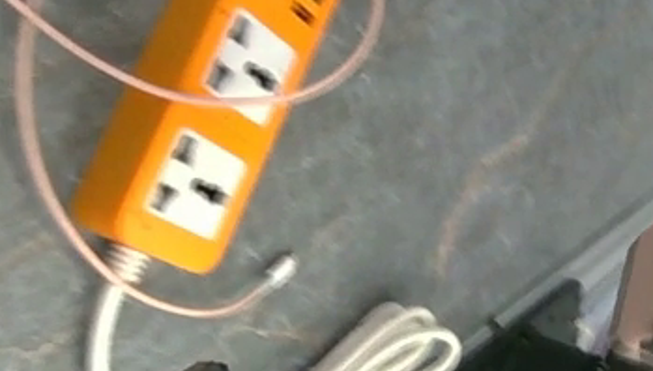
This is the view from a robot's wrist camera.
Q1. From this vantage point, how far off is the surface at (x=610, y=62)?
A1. About 617 millimeters

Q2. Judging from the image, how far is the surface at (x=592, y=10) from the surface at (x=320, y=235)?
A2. About 292 millimeters

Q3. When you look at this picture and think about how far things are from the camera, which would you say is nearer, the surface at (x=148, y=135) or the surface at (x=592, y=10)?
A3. The surface at (x=148, y=135)

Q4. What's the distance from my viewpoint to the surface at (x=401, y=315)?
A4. About 444 millimeters

